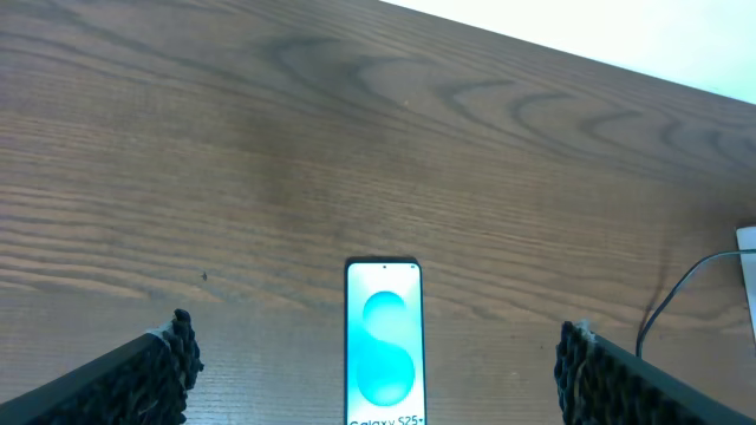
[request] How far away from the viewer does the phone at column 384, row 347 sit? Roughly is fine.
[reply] Approximately 14 inches
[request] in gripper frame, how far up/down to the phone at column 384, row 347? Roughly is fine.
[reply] Down: 8 inches
